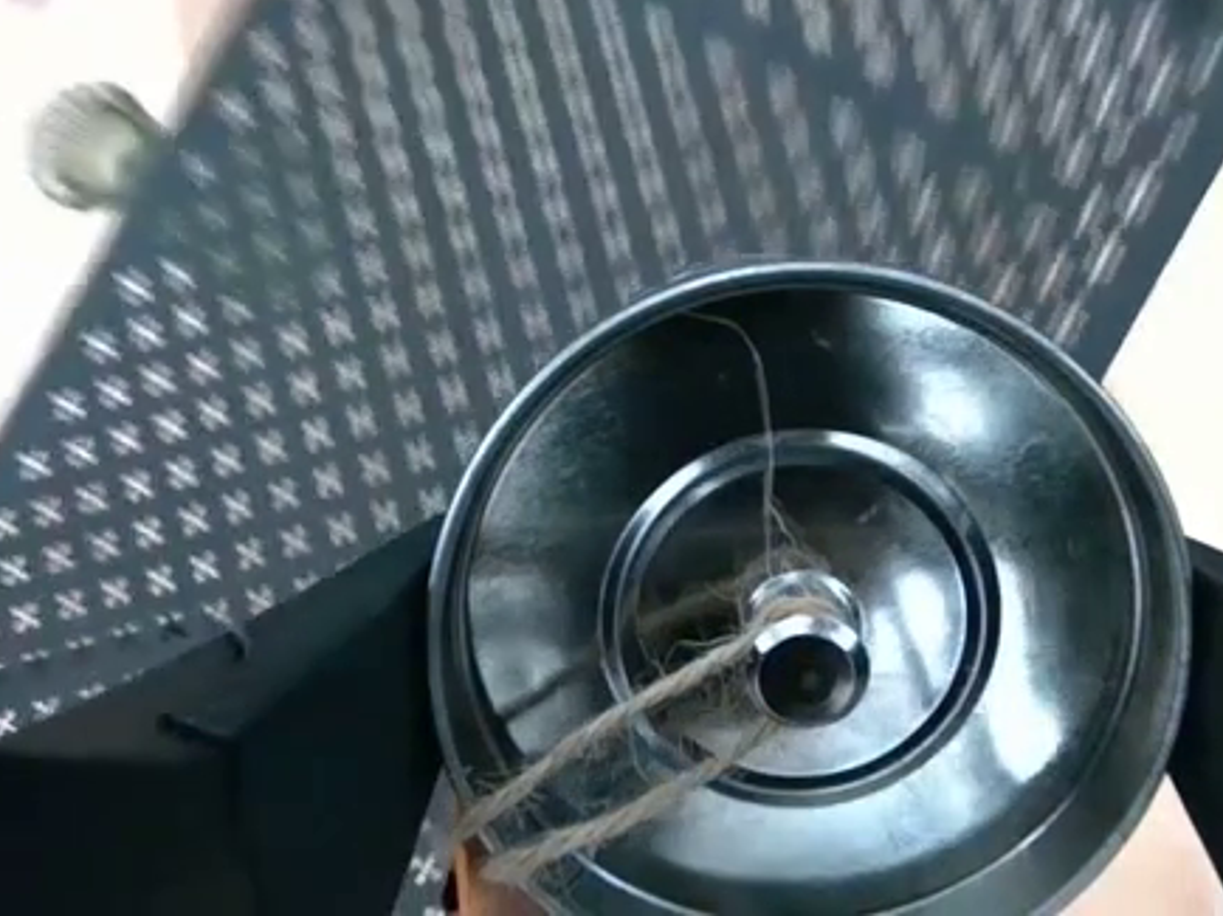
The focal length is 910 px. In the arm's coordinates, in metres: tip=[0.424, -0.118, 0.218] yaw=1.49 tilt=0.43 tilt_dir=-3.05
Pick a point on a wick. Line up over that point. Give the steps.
Wick: pixel (691, 672)
Going straight down, the gripper lands at: (802, 563)
Error right in the picture ≈ -0.011 m
Error up in the picture ≈ -0.009 m
Picture right, in the arm's axes = (cos(yaw), sin(yaw)) = (cos(1.49), sin(1.49)) = (0.081, 0.997)
Picture up, in the arm's axes = (-sin(yaw), cos(yaw)) = (-0.997, 0.081)
Move = error right * picture right + error up * picture up = -0.011 * (0.081, 0.997) + (-0.009) * (-0.997, 0.081) = (0.008, -0.012) m
Goal = tip + move = (0.424, -0.118) + (0.008, -0.012) = (0.432, -0.130) m
Distance to move = sqrt(0.008^2 + (-0.012)^2) = 0.014 m
Lined up before moving (within 0.02 m)? 0.014 < 0.02, so yes
